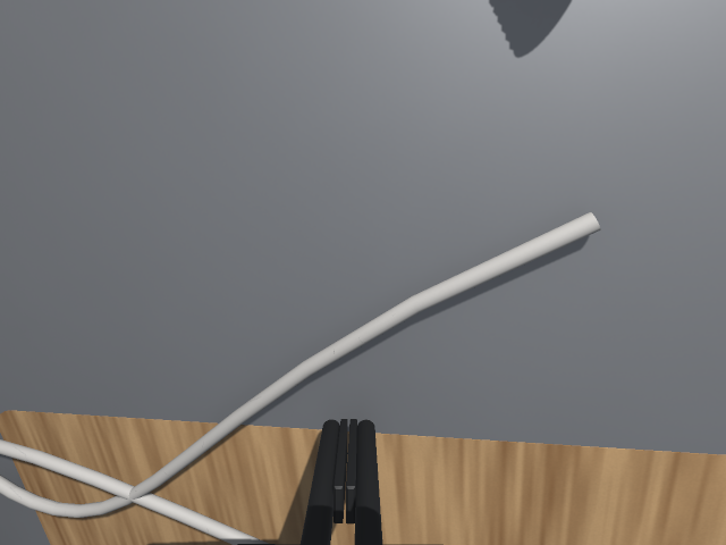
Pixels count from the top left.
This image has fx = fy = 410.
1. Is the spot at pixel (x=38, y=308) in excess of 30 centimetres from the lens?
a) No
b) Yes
a) No
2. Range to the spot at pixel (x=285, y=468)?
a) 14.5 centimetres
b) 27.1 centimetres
a) 14.5 centimetres
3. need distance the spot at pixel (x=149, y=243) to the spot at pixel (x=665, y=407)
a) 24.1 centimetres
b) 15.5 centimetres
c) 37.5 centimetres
b) 15.5 centimetres
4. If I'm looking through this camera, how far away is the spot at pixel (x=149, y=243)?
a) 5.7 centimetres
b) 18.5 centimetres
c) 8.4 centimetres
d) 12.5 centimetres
d) 12.5 centimetres
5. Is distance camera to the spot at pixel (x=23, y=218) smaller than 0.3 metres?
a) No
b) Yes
b) Yes
